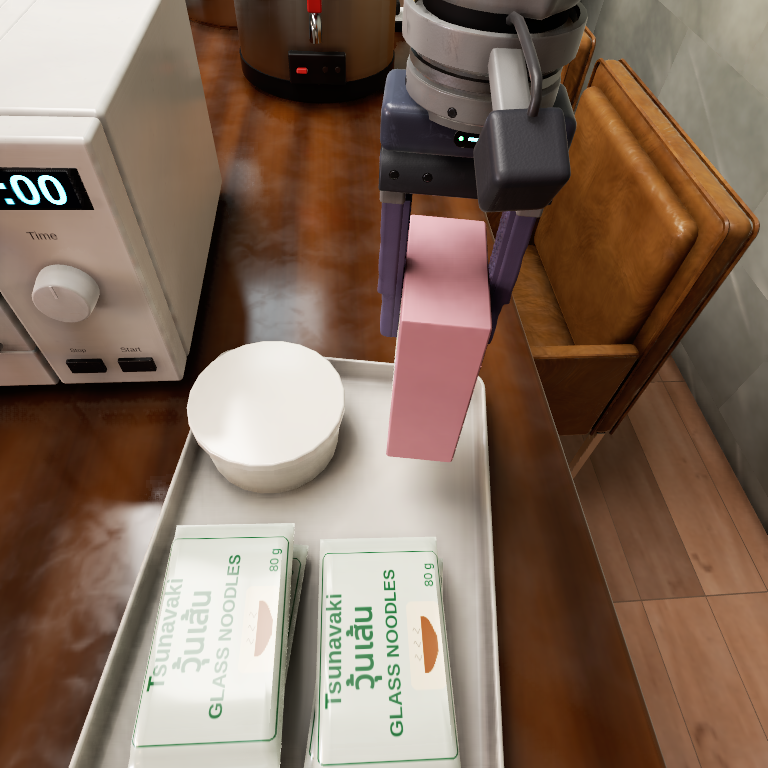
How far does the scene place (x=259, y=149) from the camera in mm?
803

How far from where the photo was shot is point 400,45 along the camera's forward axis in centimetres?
107.2

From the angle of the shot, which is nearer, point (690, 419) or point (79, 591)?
point (79, 591)

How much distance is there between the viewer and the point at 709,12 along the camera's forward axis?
1.428m

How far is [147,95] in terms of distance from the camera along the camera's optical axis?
0.430 metres

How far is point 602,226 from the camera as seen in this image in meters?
0.860

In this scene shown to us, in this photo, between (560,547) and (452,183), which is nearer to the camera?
(452,183)

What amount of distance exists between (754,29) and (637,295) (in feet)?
3.376

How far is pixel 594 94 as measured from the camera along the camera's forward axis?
0.895 meters

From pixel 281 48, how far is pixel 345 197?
30.8 centimetres

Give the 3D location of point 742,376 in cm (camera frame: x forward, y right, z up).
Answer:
(134.9, 90.7, 1.9)

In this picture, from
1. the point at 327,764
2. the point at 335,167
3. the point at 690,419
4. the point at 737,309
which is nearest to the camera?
the point at 327,764

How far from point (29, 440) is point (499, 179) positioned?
1.611 ft

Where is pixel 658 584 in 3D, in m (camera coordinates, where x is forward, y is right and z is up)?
(1.197, 0.616, -0.450)

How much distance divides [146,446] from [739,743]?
121.7 cm

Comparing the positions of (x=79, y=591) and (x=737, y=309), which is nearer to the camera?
(x=79, y=591)

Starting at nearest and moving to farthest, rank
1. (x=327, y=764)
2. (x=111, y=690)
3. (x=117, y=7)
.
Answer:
(x=327, y=764)
(x=111, y=690)
(x=117, y=7)

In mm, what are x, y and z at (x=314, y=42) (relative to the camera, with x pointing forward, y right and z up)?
(769, -100, 493)

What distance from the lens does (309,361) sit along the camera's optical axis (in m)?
0.471

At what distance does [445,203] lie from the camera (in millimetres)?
742

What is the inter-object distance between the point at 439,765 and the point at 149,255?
0.410m

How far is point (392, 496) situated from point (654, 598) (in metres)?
1.001

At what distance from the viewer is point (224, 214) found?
70.0 centimetres
